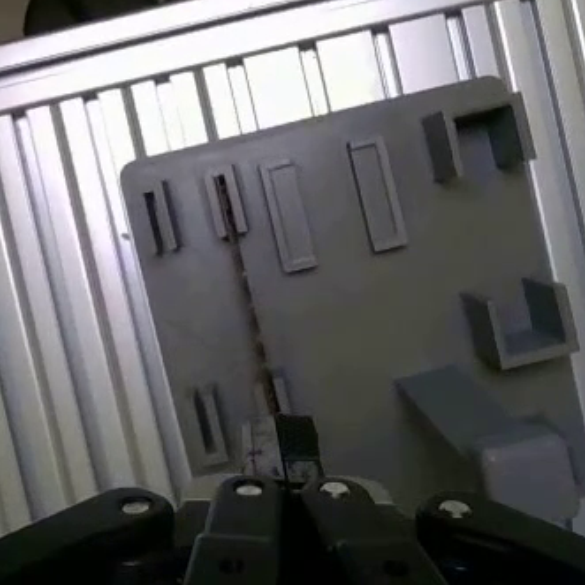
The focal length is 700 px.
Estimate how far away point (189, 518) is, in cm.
11.9
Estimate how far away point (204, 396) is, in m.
0.355
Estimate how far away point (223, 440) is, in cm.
34.3
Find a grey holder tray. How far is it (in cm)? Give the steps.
Location: (389, 230)
Endpoints: (170, 379), (563, 288)
Size in pixels = sqrt((563 - 170)^2 + (379 - 288)^2) = 403 px
True size: about 19.9 cm
Depth = focal length * true size / size in pixels = 700 * 19.9 / 403 = 34.6 cm
